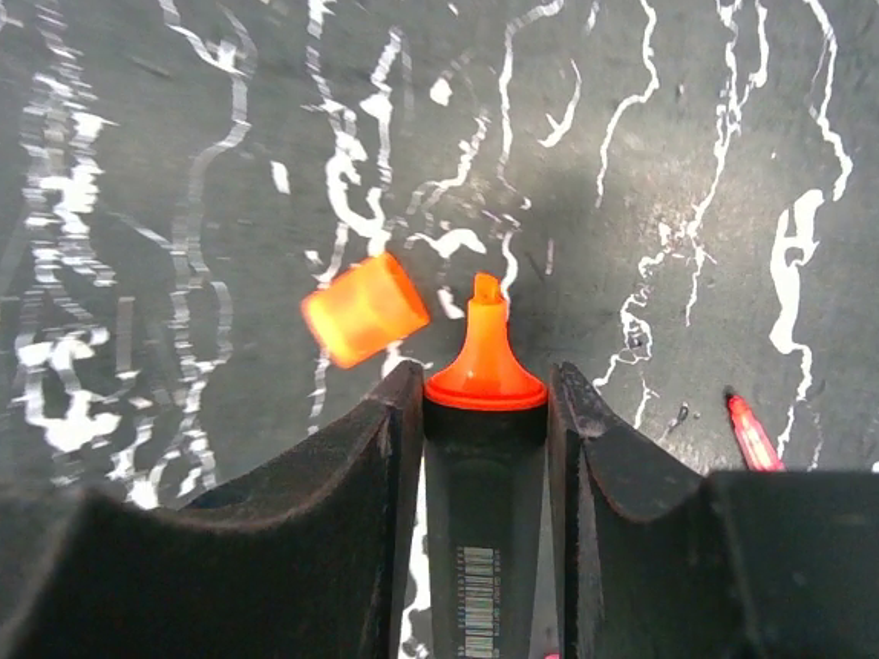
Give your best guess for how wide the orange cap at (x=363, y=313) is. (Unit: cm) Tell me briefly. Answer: roughly 3.4 centimeters
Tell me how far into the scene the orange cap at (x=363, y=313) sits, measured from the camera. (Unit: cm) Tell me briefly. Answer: The depth is 20.6 centimeters.
